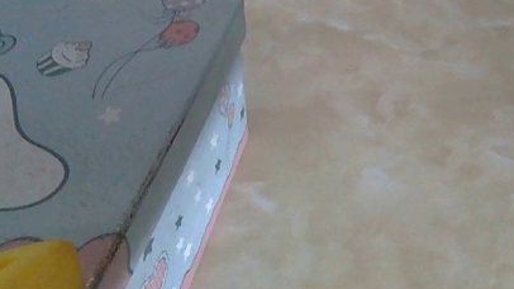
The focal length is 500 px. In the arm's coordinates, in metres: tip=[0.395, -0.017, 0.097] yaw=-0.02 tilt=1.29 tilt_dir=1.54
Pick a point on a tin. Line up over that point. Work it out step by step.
Tin: at (47, 110)
Going straight down, the gripper lands: below the picture
Offset right in the picture ≈ -0.075 m
Offset up in the picture ≈ 0.049 m
Picture right, in the arm's axes = (cos(yaw), sin(yaw)) = (cos(-0.02), sin(-0.02)) = (1.000, -0.020)
Picture up, in the arm's axes = (-sin(yaw), cos(yaw)) = (0.020, 1.000)
Move = offset right × picture right + offset up × picture up = -0.075 × (1.000, -0.020) + 0.049 × (0.020, 1.000) = (-0.074, 0.051) m
Target = tip + move = (0.395, -0.017) + (-0.074, 0.051) = (0.321, 0.034) m
Distance to move = √((-0.074)² + 0.051²) = 0.090 m
Lined up to begin with (within 0.02 m)? 0.090 ≥ 0.02, so no
